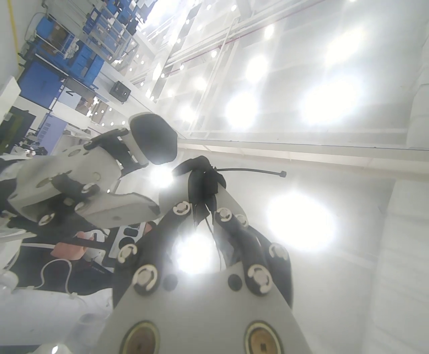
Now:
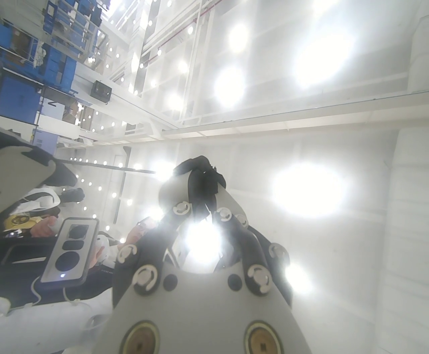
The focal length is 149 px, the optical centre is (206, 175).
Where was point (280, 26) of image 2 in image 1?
[296, 67]
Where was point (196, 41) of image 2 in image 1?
[217, 64]
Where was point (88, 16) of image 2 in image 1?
[125, 25]
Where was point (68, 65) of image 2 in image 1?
[95, 63]
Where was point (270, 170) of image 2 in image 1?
[268, 195]
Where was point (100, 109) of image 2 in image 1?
[114, 106]
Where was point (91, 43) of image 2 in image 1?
[122, 48]
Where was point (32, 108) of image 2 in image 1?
[51, 94]
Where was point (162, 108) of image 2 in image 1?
[174, 116]
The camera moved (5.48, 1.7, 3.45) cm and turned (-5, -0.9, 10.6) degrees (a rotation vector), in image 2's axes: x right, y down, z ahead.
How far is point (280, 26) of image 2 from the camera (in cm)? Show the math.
Match in image 1: (296, 67)
Lens distortion: small
With the camera's turn undone = (296, 67) rotated by (5, 0.9, -10.6) degrees = (282, 28)
Disparity in x = 282 − 280 = 2 px, too small to triangulate
Depth ≈ 564.0 cm
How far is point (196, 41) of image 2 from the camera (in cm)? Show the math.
Match in image 1: (217, 64)
Lens distortion: small
With the camera's turn undone = (217, 64) rotated by (5, 0.9, -10.6) degrees = (197, 42)
Disparity in x = 197 − 196 = 1 px, too small to triangulate
Depth ≈ 800.3 cm
